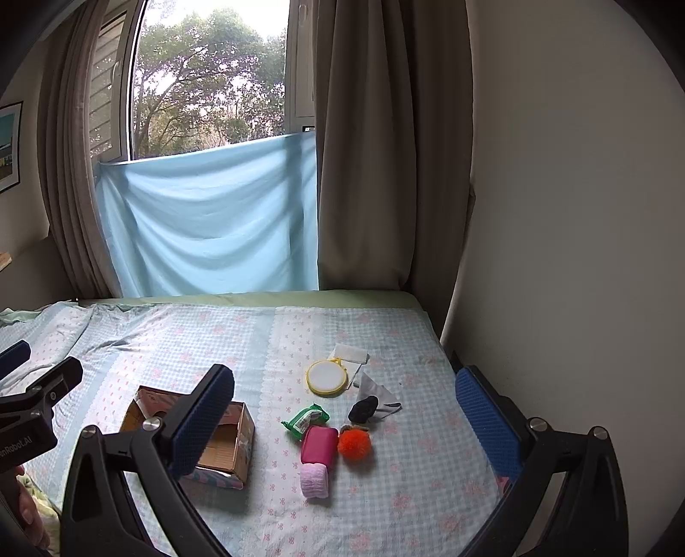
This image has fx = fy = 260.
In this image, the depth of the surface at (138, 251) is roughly 111.0 centimeters.
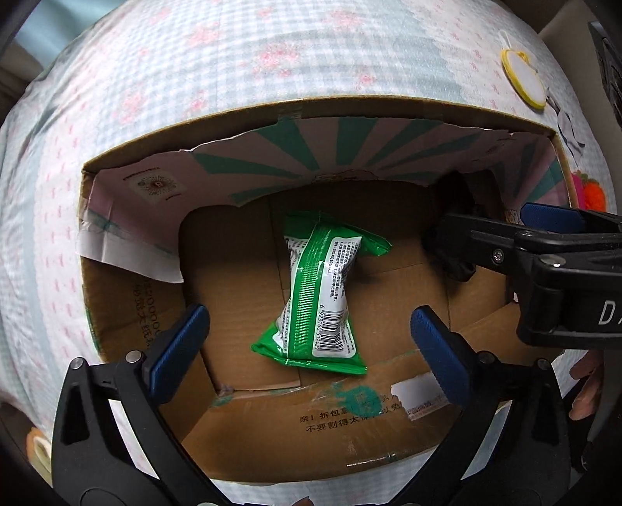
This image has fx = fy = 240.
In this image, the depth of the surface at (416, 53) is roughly 19.6 centimeters.
